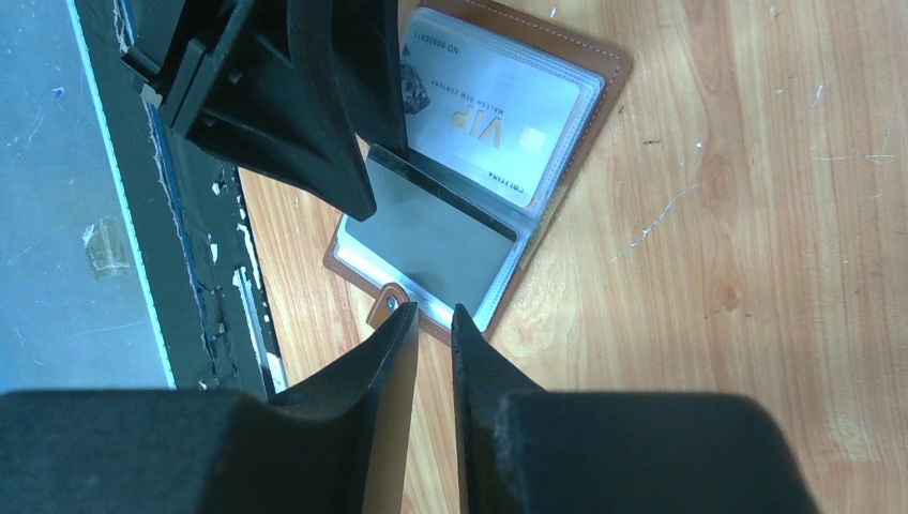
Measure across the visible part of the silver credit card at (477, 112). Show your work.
Actual span ≈ 5.9 cm
Opposite edges: (452, 168), (510, 41)
Apparent span = sqrt((510 - 452)^2 + (168 - 41)^2) = 140 px
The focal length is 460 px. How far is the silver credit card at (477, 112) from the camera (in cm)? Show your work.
Distance = focal length * actual span / apparent span = 460 * 5.9 / 140 = 19.4 cm
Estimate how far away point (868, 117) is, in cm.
15.8
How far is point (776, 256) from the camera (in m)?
0.176
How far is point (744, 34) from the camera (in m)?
0.169
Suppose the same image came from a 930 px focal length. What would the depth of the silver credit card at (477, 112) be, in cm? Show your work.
Distance = focal length * actual span / apparent span = 930 * 5.9 / 140 = 39.2 cm
